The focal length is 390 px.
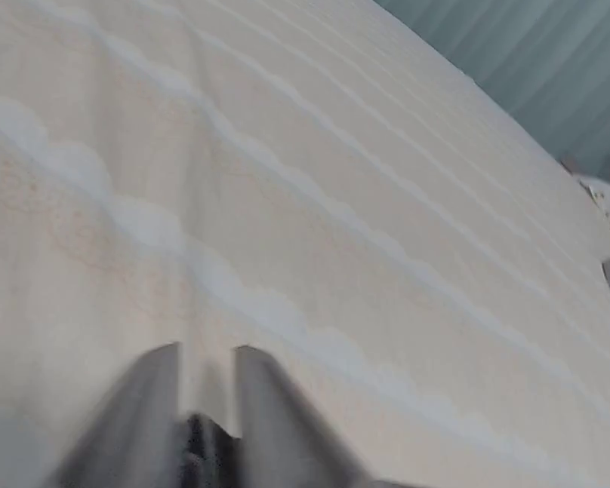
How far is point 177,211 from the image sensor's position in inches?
5.10

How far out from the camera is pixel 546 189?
0.689m

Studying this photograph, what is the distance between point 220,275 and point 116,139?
0.205 ft

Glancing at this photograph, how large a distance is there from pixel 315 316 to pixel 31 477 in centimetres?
10.3

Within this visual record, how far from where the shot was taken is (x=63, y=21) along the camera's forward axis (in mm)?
140

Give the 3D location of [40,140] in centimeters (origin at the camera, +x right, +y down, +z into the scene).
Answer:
(-8.5, -3.1, 10.4)

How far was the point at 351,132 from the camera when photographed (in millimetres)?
261

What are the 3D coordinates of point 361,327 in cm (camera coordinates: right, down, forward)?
(2.3, 3.3, 16.0)

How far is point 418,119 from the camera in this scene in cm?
39.0

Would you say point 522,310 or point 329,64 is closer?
point 522,310

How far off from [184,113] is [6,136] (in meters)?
0.080

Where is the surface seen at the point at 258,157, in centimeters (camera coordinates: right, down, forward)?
(-2.1, -4.0, 17.8)

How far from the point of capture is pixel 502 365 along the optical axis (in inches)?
8.51

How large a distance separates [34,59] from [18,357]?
0.380 feet

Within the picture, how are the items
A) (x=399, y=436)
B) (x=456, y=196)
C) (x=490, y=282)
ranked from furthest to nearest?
1. (x=456, y=196)
2. (x=490, y=282)
3. (x=399, y=436)

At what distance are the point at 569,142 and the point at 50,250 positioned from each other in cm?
198.7

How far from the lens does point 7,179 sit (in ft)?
0.299

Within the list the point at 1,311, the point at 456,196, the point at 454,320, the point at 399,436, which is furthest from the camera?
the point at 456,196

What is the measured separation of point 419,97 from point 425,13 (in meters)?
1.132

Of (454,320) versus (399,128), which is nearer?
(454,320)

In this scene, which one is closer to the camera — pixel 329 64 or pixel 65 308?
pixel 65 308

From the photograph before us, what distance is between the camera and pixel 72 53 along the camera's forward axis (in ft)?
0.435

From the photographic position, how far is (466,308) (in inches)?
8.83
